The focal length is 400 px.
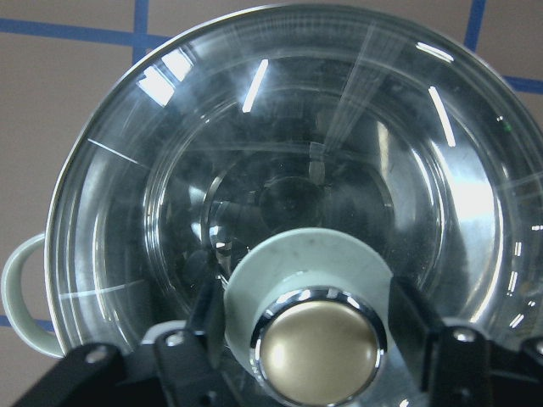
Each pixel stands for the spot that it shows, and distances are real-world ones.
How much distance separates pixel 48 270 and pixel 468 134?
8.14 inches

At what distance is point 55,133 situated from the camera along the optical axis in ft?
0.998

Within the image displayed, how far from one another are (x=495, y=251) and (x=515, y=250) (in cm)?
1.1

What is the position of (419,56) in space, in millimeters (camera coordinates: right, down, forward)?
(60, -63, 170)

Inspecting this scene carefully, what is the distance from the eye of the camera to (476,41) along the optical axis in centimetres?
28.8

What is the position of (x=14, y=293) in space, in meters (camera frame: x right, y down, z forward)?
(-0.135, 0.047, 0.203)

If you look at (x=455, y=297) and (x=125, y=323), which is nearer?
(x=125, y=323)

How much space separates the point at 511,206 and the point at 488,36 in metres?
0.158

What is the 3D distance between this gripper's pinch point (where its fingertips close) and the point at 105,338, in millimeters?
108

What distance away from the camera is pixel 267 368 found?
12.8 centimetres

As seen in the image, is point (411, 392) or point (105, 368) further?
point (411, 392)

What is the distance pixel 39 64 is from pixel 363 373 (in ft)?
1.009

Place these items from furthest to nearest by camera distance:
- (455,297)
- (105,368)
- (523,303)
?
(455,297) → (523,303) → (105,368)

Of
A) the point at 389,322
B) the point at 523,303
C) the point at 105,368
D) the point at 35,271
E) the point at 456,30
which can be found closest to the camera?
the point at 105,368

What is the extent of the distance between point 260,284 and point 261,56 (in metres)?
0.084

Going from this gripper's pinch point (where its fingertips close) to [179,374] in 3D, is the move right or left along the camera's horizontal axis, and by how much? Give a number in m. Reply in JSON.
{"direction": "left", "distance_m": 0.033}

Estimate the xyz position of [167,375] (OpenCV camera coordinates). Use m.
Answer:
(-0.025, 0.039, 0.089)

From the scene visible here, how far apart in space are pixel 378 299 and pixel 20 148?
0.974 ft

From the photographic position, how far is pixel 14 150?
12.09 inches

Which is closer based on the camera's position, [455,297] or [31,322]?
[31,322]

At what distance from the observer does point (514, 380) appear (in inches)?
3.79

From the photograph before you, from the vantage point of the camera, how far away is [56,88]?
11.70 inches

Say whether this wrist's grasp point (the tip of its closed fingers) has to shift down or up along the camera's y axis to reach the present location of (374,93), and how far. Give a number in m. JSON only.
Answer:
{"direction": "up", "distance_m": 0.079}

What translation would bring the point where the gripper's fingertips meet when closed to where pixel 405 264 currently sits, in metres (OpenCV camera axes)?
(0.069, 0.001, 0.093)

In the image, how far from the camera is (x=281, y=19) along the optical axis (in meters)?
0.139

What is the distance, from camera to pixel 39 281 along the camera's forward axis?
328 millimetres

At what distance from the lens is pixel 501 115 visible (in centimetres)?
17.0
